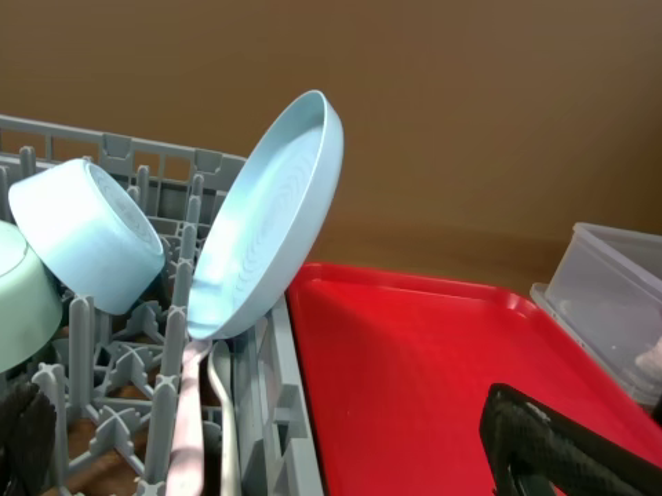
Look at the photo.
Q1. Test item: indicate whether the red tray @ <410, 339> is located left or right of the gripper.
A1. right

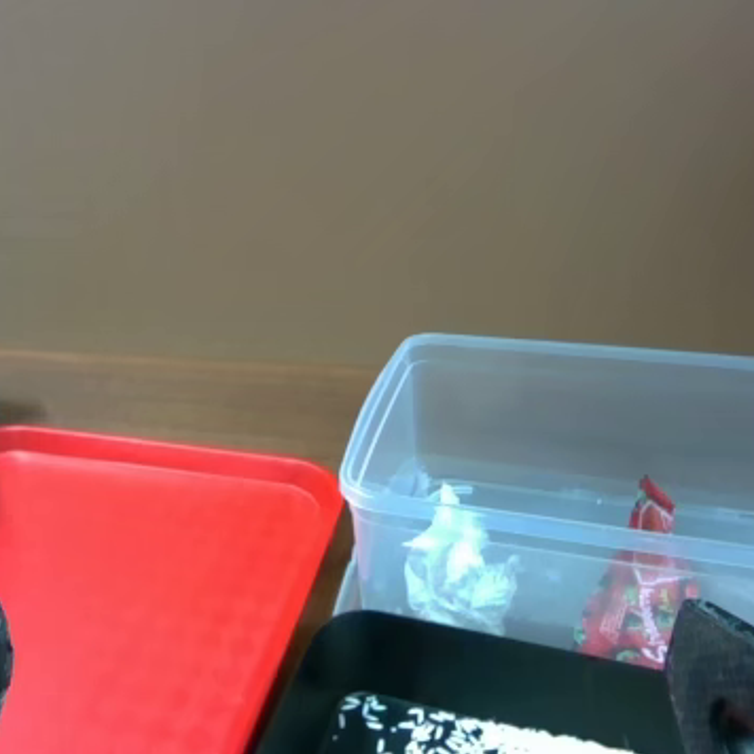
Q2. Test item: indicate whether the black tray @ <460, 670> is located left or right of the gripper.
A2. right

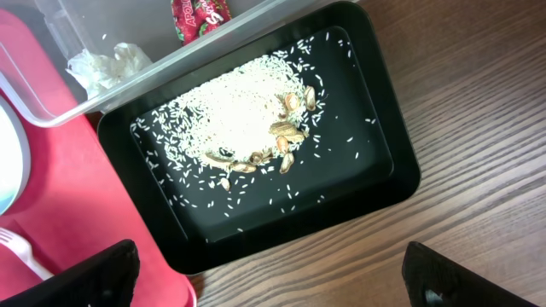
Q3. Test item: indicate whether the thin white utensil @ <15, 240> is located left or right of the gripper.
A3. left

